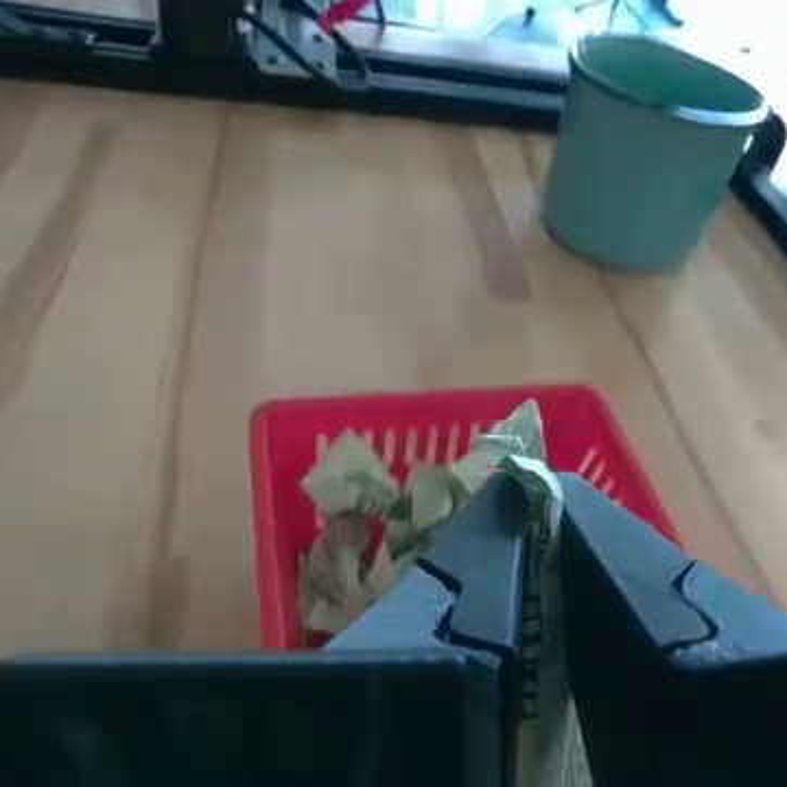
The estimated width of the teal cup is 10 centimeters.
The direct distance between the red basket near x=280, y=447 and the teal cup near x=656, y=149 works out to 25 centimeters.
